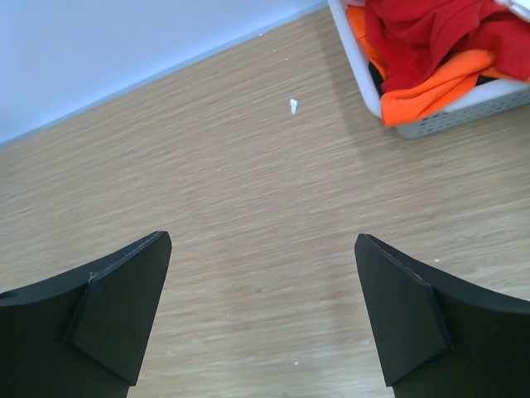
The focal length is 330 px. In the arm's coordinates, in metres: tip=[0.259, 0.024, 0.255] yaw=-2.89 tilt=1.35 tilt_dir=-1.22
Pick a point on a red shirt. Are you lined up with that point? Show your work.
Red shirt: pixel (431, 33)
Where the gripper would land if lowered straight down: (352, 306)
Offset right in the image ≈ 0.116 m
Offset up in the image ≈ 0.202 m
Image right, in the arm's axes = (cos(yaw), sin(yaw)) = (cos(-2.89), sin(-2.89)) = (-0.969, -0.249)
Image up, in the arm's axes = (-sin(yaw), cos(yaw)) = (0.249, -0.969)
Move = offset right × image right + offset up × image up = 0.116 × (-0.969, -0.249) + 0.202 × (0.249, -0.969) = (-0.062, -0.225) m
Target = tip + move = (0.259, 0.024) + (-0.062, -0.225) = (0.197, -0.201) m
Length of the move = √((-0.062)² + (-0.225)²) = 0.233 m
Lined up (within 0.02 m)? 0.233 ≥ 0.02, so no
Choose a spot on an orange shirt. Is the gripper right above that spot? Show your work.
Orange shirt: pixel (431, 87)
Where the gripper would land if lowered straight down: (352, 306)
Offset right in the image ≈ 0.109 m
Offset up in the image ≈ 0.165 m
Image right, in the arm's axes = (cos(yaw), sin(yaw)) = (cos(-2.89), sin(-2.89)) = (-0.969, -0.249)
Image up, in the arm's axes = (-sin(yaw), cos(yaw)) = (0.249, -0.969)
Move = offset right × image right + offset up × image up = 0.109 × (-0.969, -0.249) + 0.165 × (0.249, -0.969) = (-0.065, -0.187) m
Target = tip + move = (0.259, 0.024) + (-0.065, -0.187) = (0.194, -0.163) m
Length of the move = √((-0.065)² + (-0.187)²) = 0.198 m
Lined up (within 0.02 m)? 0.198 ≥ 0.02, so no
